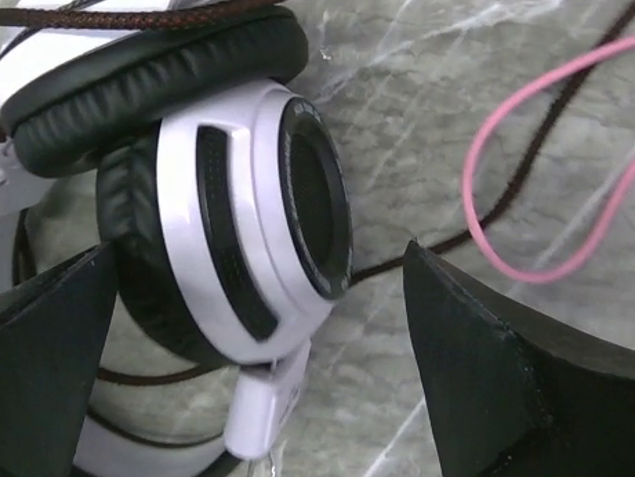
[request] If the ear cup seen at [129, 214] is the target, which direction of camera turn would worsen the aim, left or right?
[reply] Right
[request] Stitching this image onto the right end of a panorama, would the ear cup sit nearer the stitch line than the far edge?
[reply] Yes
